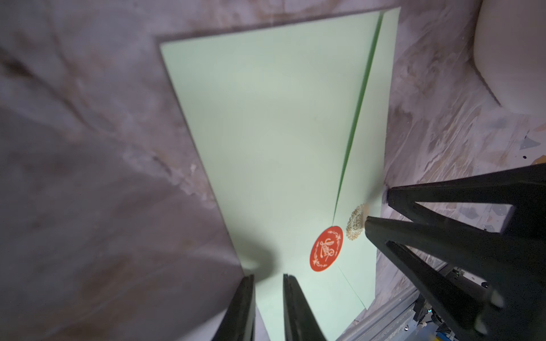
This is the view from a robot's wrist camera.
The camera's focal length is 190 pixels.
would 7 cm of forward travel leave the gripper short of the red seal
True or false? false
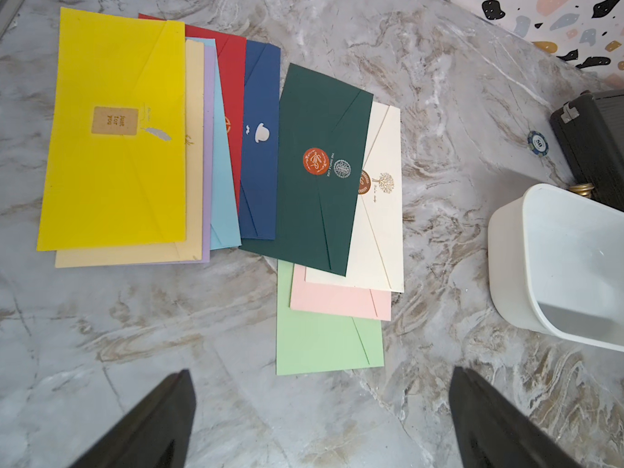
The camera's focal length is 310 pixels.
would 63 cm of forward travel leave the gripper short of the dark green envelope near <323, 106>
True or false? false
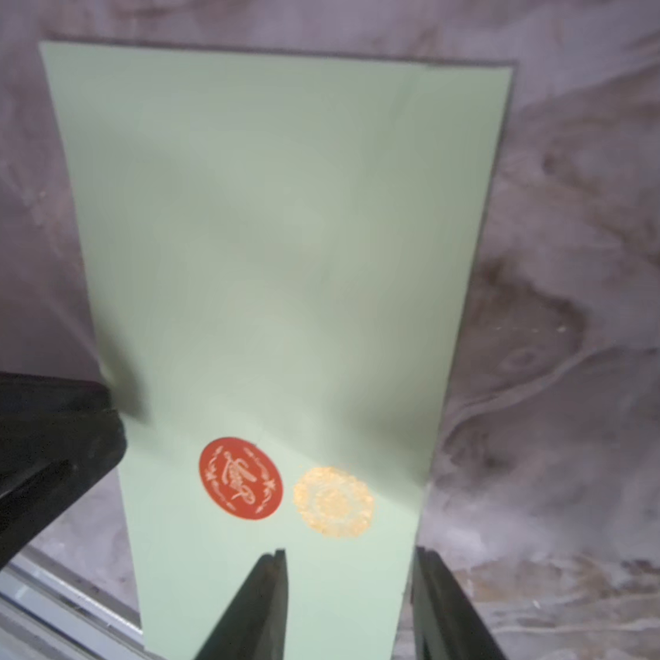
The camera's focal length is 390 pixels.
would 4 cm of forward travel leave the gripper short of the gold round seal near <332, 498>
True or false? false
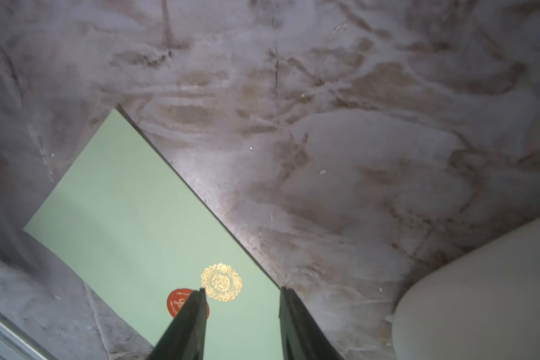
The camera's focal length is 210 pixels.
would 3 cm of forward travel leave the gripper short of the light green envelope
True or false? true
